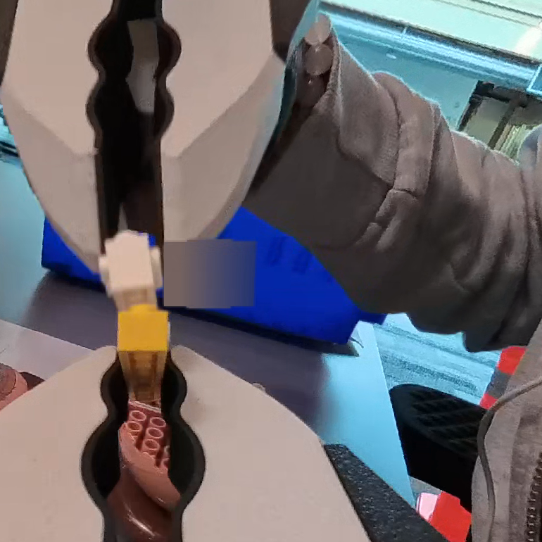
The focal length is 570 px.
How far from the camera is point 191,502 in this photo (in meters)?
0.078

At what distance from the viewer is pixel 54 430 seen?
0.090 meters

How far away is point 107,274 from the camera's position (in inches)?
4.16

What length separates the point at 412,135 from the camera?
0.293 meters

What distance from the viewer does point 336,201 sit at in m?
0.286

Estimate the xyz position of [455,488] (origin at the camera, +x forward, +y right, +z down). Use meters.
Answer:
(0.444, 0.134, 0.167)

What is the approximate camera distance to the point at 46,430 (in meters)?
0.089

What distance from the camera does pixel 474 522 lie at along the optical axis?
0.852 feet

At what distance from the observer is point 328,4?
580.1 centimetres

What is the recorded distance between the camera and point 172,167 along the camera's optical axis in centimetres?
11.8

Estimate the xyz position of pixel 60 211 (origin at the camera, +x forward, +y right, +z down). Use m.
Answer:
(0.116, -0.044, -0.012)
